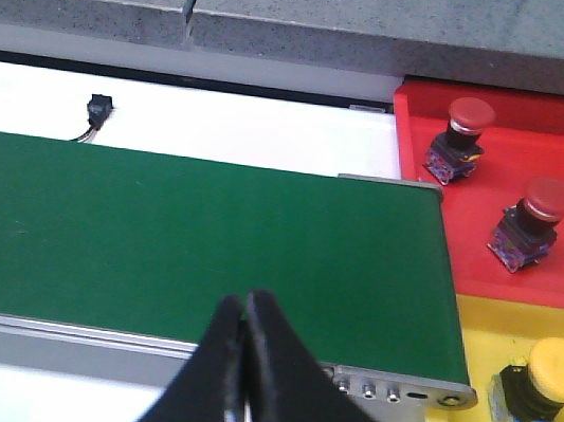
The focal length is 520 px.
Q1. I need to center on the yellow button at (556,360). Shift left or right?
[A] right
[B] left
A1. [A] right

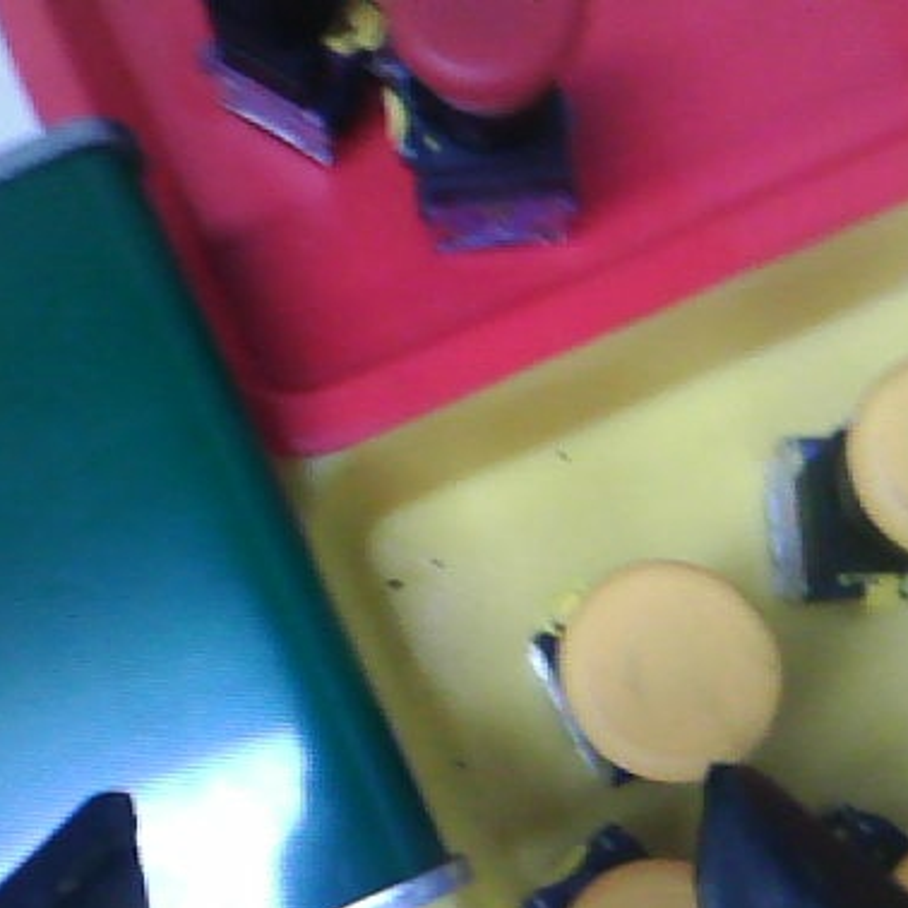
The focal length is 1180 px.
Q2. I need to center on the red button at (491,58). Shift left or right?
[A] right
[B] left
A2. [A] right

